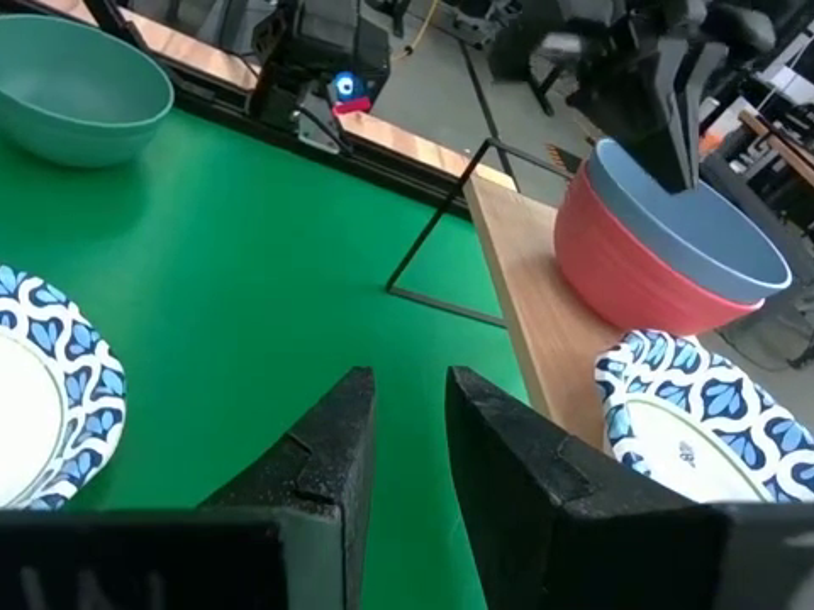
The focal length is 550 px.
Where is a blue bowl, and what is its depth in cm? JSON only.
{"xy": [706, 261], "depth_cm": 30.9}
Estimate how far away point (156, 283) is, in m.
0.43
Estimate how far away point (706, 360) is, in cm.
32.7
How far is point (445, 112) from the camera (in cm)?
340.3
